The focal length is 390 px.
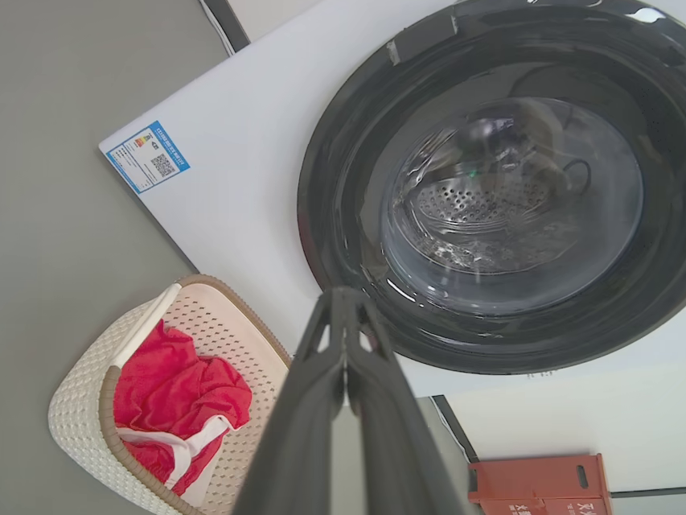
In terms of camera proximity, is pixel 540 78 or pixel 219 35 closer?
pixel 540 78

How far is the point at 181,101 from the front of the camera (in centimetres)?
50.5

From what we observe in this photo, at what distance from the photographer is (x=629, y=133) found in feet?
1.305

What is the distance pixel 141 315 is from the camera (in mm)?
417

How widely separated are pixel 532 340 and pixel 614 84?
356 mm

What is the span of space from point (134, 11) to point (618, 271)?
91.9 cm

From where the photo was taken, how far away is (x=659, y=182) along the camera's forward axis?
0.415 meters

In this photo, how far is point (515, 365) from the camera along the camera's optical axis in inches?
23.76

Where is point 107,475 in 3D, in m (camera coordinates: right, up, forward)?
(-0.246, -0.227, 0.401)

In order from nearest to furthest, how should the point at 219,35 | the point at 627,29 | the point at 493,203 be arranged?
the point at 627,29, the point at 493,203, the point at 219,35

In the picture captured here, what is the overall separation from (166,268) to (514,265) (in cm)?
53.8

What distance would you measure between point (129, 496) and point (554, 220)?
61.3 cm

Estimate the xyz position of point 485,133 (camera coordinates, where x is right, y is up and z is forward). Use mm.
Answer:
(168, 146, 469)

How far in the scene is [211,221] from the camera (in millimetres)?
603

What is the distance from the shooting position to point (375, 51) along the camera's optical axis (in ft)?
1.360

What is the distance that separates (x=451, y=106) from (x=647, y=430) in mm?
1920

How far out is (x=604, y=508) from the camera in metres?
1.733

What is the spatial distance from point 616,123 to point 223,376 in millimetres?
582

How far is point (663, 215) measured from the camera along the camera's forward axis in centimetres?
43.0

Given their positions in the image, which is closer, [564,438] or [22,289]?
[22,289]

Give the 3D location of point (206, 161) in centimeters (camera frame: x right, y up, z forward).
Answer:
(-18.6, 13.1, 54.5)

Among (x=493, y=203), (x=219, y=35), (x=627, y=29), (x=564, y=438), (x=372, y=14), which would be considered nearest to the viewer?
(x=627, y=29)

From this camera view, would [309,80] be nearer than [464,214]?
Yes
